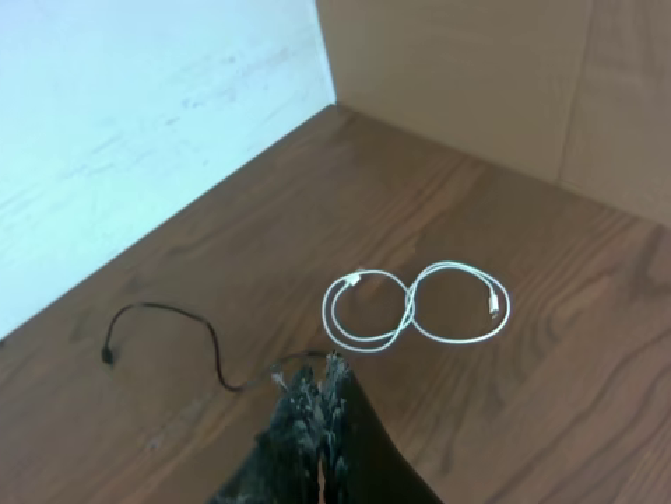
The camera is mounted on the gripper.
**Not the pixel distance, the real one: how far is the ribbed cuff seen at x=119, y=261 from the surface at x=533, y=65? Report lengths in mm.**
Not in view

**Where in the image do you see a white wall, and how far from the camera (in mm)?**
x=77, y=167, 569 mm

